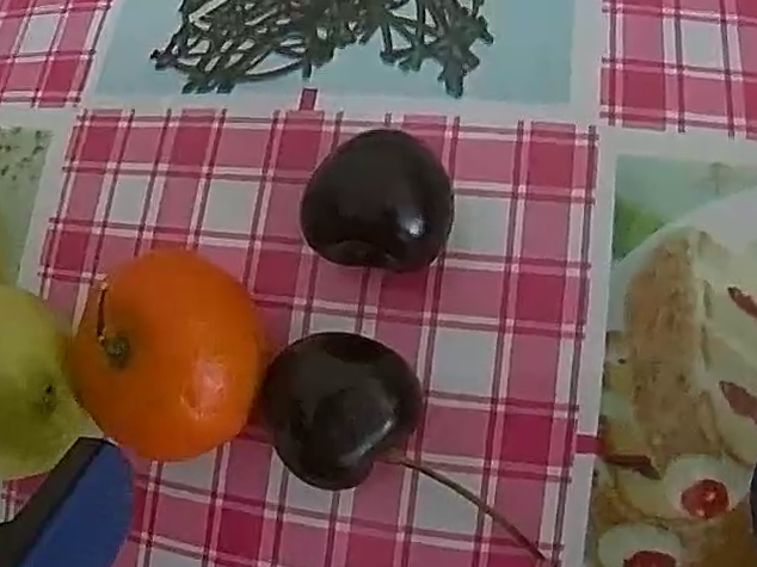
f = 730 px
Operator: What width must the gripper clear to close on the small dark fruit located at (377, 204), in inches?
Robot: About 1.0in across.
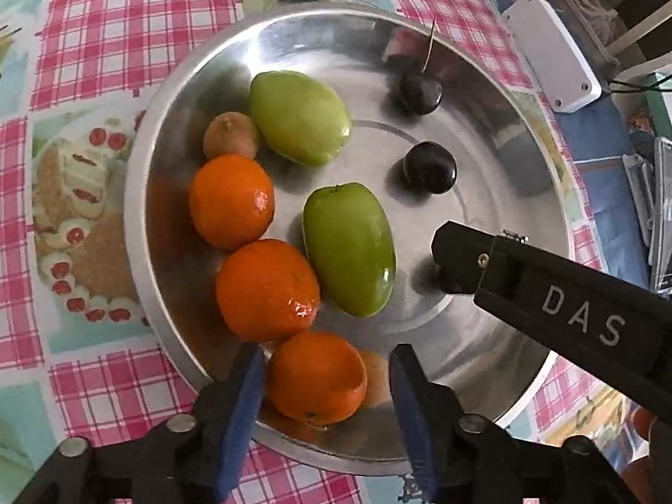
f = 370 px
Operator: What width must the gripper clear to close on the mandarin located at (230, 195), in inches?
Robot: About 1.3in across.
